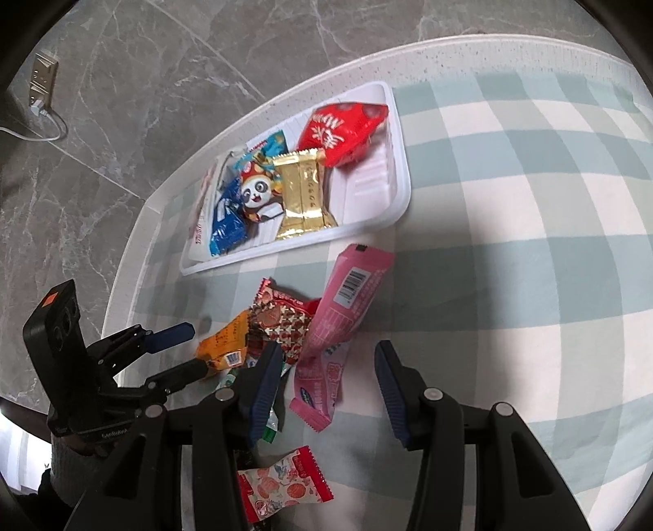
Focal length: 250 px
* **the small red-and-white candy bag near 286,482 depth estimate:** 12.3 cm.
* **the long pink packet near 343,319 or the spot at 399,147 farther away:** The spot at 399,147.
* **the small red-and-white candy bag near 286,482 to the spot at 289,353 straight line:** 9.5 cm.
* **depth gap the spot at 205,335 vs the spot at 406,126:** 4.5 cm.
* **point-to-point distance the spot at 312,410–the long pink packet near 343,319:** 5.9 cm.
* **the spot at 152,157 depth (from camera):** 35.9 cm.
* **range the spot at 205,335 to the spot at 406,126:** 30.0 cm.
